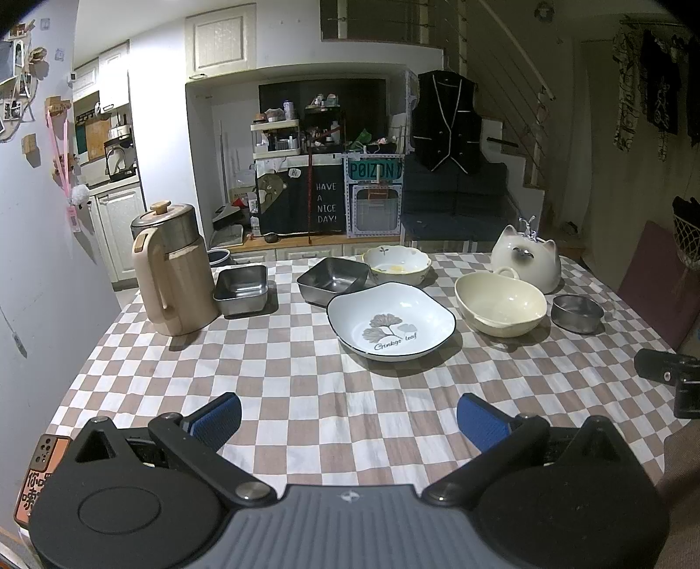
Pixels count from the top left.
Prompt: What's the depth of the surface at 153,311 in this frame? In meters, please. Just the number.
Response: 0.457

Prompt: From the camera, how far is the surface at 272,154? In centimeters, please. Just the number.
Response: 201.6

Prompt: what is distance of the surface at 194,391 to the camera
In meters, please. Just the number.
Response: 0.438

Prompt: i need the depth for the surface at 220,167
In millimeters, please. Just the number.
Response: 2329

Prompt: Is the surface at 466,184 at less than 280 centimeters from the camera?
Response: yes

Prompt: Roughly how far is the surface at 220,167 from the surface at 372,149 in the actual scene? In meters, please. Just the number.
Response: 1.251

